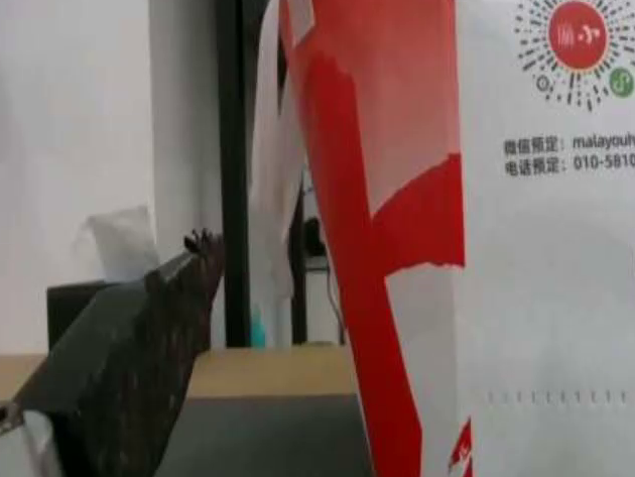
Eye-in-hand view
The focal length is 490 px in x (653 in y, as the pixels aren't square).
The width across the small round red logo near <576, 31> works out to 2.2 cm.
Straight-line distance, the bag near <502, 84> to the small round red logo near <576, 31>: 3.1 cm.
